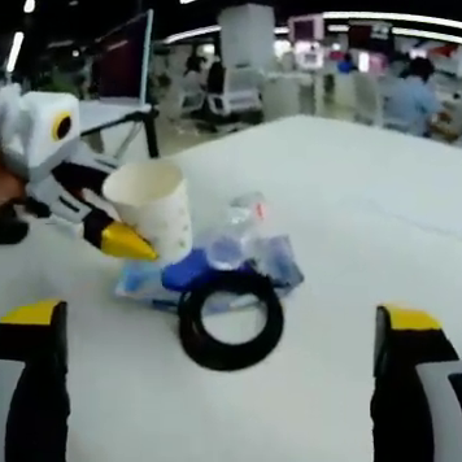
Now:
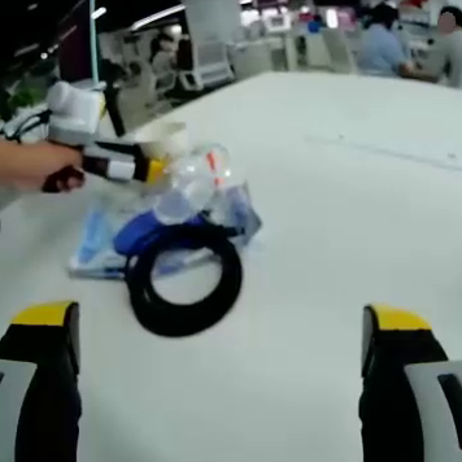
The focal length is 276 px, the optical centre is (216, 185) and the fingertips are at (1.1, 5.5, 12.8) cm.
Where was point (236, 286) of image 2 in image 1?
[277, 333]
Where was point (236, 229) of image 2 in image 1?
[281, 281]
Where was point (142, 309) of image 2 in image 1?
[190, 342]
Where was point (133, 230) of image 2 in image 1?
[184, 268]
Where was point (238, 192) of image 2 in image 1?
[280, 244]
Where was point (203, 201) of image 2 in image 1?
[251, 251]
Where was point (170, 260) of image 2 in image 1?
[219, 301]
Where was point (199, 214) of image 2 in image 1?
[247, 263]
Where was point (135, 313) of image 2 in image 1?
[183, 345]
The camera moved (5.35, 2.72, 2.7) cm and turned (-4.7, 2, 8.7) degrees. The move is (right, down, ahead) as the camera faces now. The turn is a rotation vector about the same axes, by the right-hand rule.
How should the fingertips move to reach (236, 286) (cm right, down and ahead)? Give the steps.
Match in image 1: (277, 333)
Lens distortion: too large to triangulate
Depth by eye ≈ 21.5 cm
Right of the camera ≈ 1.6 cm
Down from the camera ≈ 8.2 cm
From the fingertips = (right, down, depth) − fingertips = (1.6, 8.2, 21.5) − (1.1, 5.5, 12.8) = (0.5, 2.7, 8.7) cm
Would the fingertips close on that exact spot? no
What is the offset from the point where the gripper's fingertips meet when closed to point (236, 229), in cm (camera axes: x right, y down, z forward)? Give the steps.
Match in image 1: (281, 281)
Lens distortion: too large to triangulate
Depth by eye ≈ 25.6 cm
Right of the camera = (x − centre x) × depth ÷ focal length = (236 − 216) × 25.6 ÷ 276 = 1.9 cm
Down from the camera = (y − centre y) × depth ÷ focal length = (229 − 185) × 25.6 ÷ 276 = 4.1 cm
From the fingertips = (right, down, depth) − fingertips = (1.9, 4.1, 25.6) − (1.1, 5.5, 12.8) = (0.8, -1.4, 12.8) cm
Would the fingertips close on that exact spot? no
